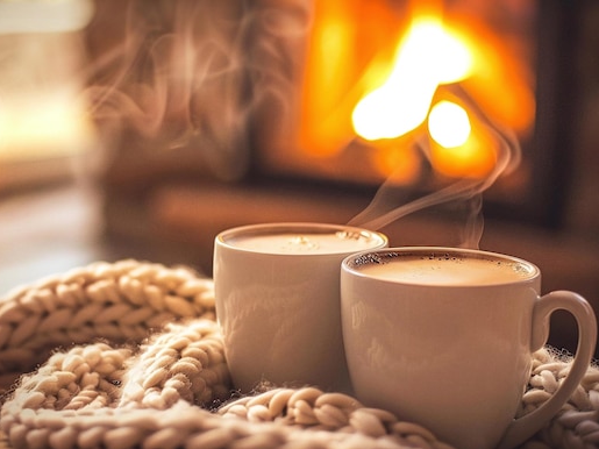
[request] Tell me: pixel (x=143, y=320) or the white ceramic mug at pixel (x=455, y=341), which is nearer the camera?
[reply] The white ceramic mug at pixel (x=455, y=341).
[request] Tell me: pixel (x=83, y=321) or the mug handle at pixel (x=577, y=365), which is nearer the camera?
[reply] The mug handle at pixel (x=577, y=365).
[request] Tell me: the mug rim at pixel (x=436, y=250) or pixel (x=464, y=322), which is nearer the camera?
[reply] Pixel (x=464, y=322).
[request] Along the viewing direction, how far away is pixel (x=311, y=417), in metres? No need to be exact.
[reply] 0.51 metres.
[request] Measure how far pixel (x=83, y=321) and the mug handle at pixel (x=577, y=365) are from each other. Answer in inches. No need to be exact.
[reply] 10 inches.
